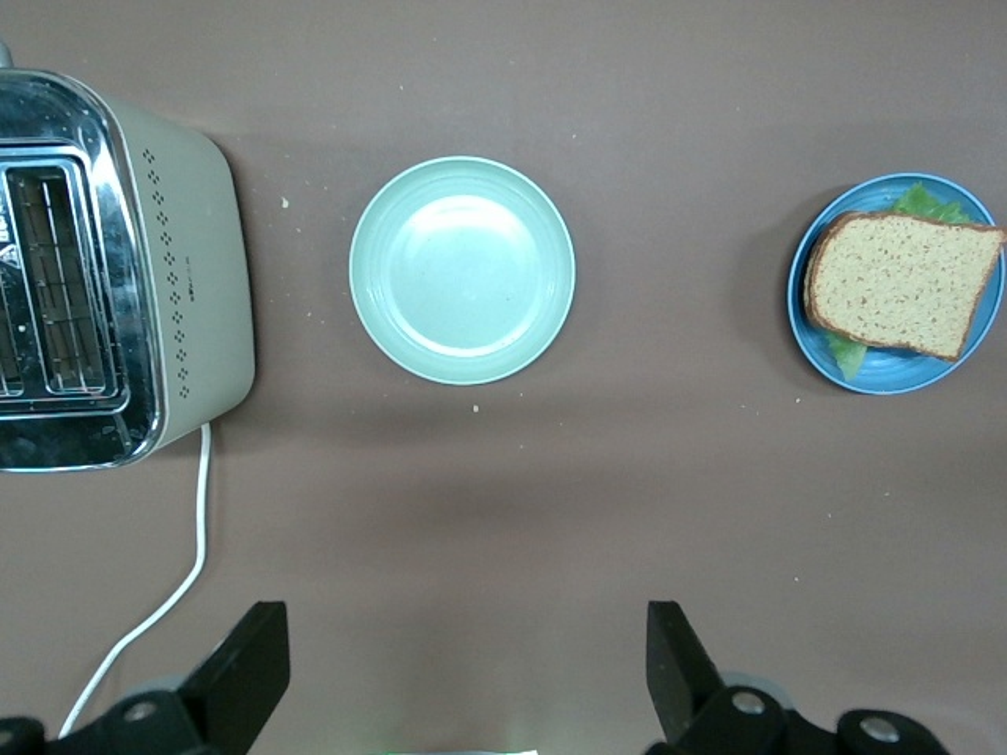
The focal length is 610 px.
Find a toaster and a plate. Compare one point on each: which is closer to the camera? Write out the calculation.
Toaster: pixel (128, 349), depth ≈ 38.5 cm
Plate: pixel (463, 271), depth ≈ 55.2 cm
Compare the depths: 38.5 < 55.2
Answer: toaster
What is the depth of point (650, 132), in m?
0.539
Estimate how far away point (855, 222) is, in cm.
52.5
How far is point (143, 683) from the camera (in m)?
0.639
